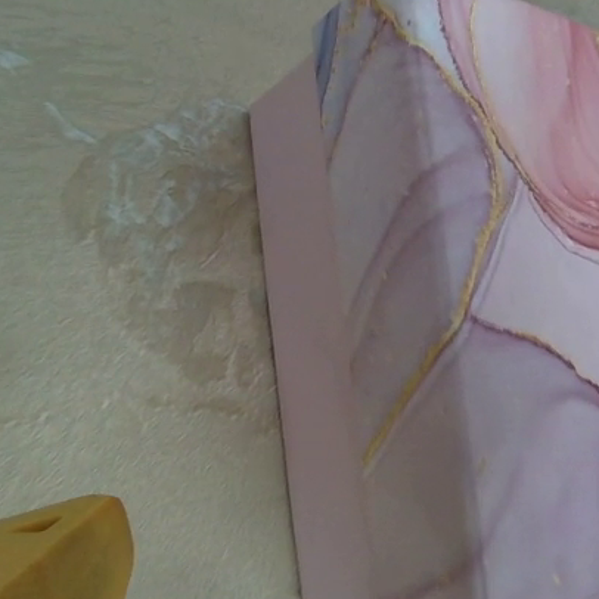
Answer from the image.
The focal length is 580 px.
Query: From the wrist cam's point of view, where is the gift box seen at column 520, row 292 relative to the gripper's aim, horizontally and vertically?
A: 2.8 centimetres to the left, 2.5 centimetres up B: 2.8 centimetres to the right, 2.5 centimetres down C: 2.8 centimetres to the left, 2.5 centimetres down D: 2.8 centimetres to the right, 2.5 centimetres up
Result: D
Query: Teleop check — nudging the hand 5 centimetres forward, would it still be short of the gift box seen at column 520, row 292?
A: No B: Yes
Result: A
